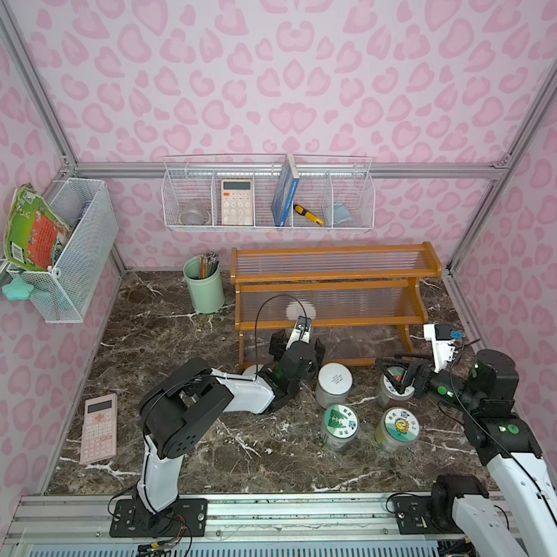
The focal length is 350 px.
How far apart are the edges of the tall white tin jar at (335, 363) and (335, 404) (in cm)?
10.0
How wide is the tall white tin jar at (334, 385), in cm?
8.2
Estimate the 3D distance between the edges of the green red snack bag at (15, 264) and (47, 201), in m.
0.176
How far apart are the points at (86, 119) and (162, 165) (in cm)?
21.3
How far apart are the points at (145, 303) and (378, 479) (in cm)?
84.4
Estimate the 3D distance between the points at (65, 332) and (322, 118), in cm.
90.8
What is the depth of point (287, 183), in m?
0.872
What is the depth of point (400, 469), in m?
0.813
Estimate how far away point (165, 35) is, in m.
0.756
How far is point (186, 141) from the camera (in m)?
0.935
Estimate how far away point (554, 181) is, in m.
0.844
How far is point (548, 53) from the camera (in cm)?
77.7
